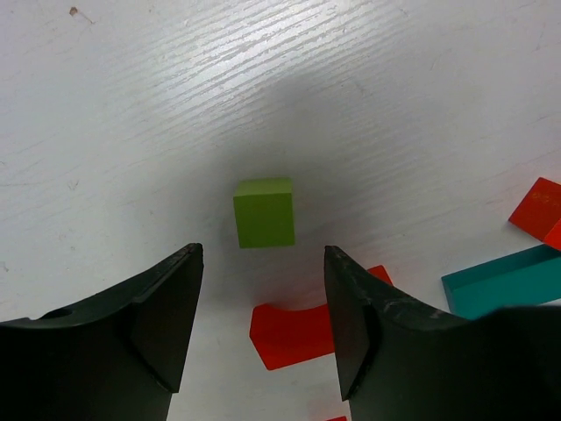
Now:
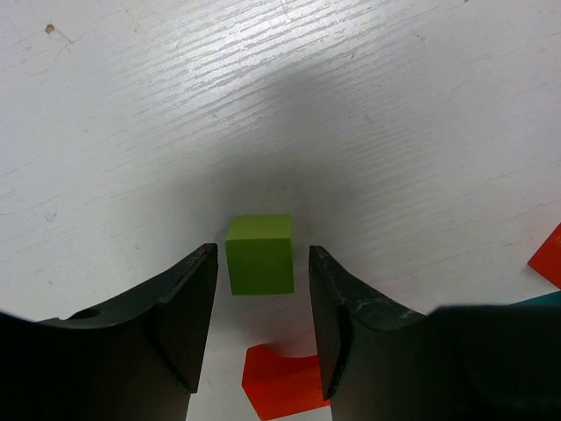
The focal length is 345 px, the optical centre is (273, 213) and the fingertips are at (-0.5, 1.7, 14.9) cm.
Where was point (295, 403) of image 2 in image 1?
[302, 352]
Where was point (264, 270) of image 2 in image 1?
[268, 224]
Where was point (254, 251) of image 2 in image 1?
[258, 207]
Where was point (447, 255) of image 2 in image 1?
[434, 214]
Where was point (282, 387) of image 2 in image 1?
[288, 336]
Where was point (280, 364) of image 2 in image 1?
[287, 317]
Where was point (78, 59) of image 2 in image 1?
[98, 38]
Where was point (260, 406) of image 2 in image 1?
[268, 356]
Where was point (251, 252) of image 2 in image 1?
[255, 208]
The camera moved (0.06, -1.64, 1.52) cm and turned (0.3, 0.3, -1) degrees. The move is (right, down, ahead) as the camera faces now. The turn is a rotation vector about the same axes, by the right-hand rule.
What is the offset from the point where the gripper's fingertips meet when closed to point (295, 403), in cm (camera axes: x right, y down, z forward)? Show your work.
Same point in image 1: (302, 352)
Lens distortion: small
Without the rotation = (302, 352) rotated by (-0.3, -0.3, 1) degrees = (298, 355)
Parallax in y = 355 − 403 = -48 px
Pixels from centre = 355 − 213 = 142 px
Depth = (focal length × move down − pixels from centre × move ahead) / parallax = (345 × (-1.64) − 142 × 1.52) / (-48) = (-565.8 − 215.84) / (-48) = -781.64 / (-48) = 16.3 cm
Right of the camera = (x − centre x) × depth / focal length = (295 − 273) × 16.3 / 345 = 1.0 cm
Down from the camera = (y − centre y) × depth / focal length = (403 − 213) × 16.3 / 345 = 9.0 cm
Offset = (right, down, depth) − fingertips = (1.0, 9.0, 16.3) − (-0.5, 1.7, 14.9) = (1.5, 7.3, 1.4) cm
Between the fingers? no
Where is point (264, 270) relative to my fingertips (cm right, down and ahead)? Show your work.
Same point in image 1: (268, 224)
Lens distortion: small
Without the rotation = (268, 224) rotated by (-0.3, -0.3, 1) degrees = (266, 226)
Parallax in y = 226 − 270 = -44 px
Pixels from centre = 226 − 213 = 13 px
Depth = (focal length × move down − pixels from centre × move ahead) / parallax = (345 × (-1.64) − 13 × 1.52) / (-44) = (-565.8 − 19.76) / (-44) = -585.56 / (-44) = 13.3 cm
Right of the camera = (x − centre x) × depth / focal length = (264 − 273) × 13.3 / 345 = -0.3 cm
Down from the camera = (y − centre y) × depth / focal length = (270 − 213) × 13.3 / 345 = 2.2 cm
Offset = (right, down, depth) − fingertips = (-0.3, 2.2, 13.3) − (-0.5, 1.7, 14.9) = (0.2, 0.5, -1.6) cm
Between the fingers? yes
